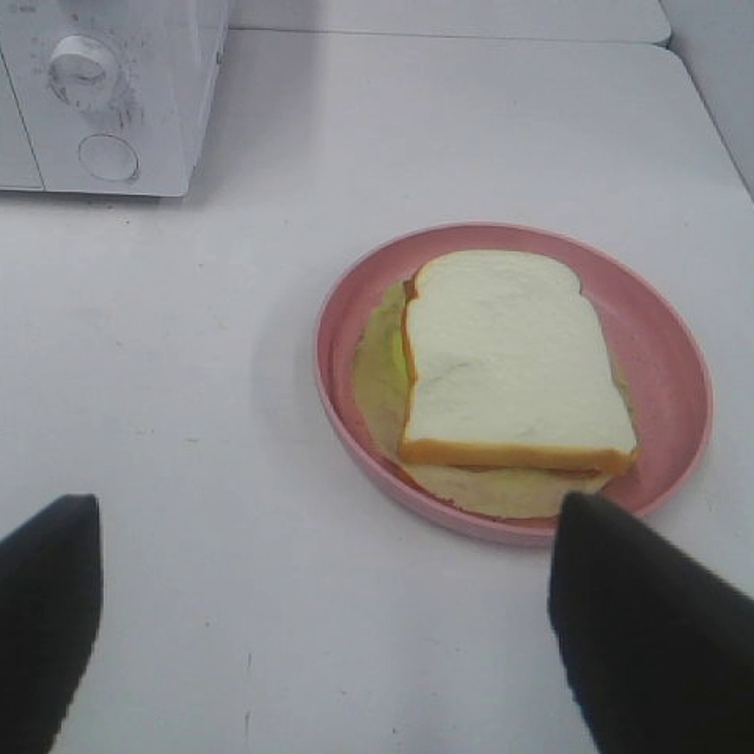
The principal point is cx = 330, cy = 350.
Operator: Report x, y, z in centimeters for the round button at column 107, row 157, relative to the camera, with axes x right, y down, z forward.
Robot: (-13.9, -11.9, 49.5)
